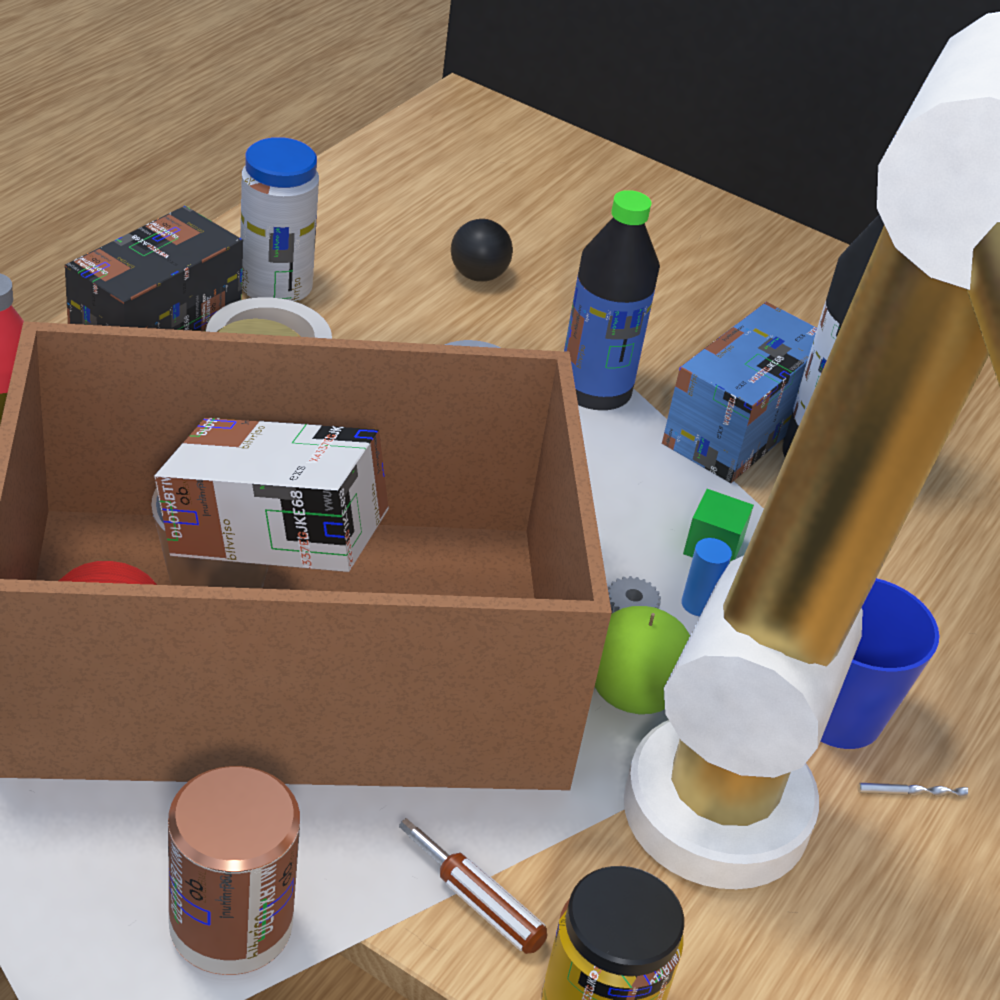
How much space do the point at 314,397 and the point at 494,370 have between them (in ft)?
0.427

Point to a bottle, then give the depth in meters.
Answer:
(612, 305), 1.408 meters

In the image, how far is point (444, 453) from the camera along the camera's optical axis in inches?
50.92

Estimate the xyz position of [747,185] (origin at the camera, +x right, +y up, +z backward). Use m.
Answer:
(0.248, 0.315, -1.755)

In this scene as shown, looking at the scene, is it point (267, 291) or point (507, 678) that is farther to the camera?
point (267, 291)

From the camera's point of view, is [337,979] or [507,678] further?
[337,979]

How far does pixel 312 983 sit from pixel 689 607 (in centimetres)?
67.3

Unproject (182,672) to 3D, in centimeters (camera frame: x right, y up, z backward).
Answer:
(-19.4, -10.5, -106.7)

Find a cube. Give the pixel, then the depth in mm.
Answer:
[719,522], 1332 mm

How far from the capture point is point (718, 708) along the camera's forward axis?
103.6 centimetres

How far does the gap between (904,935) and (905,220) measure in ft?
1.697

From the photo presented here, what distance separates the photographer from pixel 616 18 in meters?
1.738

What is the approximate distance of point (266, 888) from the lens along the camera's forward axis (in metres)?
0.985

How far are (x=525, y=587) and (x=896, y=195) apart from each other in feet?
1.872

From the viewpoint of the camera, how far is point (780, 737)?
1.030m

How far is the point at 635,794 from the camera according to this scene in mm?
1134

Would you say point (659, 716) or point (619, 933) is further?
point (659, 716)

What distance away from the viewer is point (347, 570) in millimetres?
1133

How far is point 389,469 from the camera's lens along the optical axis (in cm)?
130.0
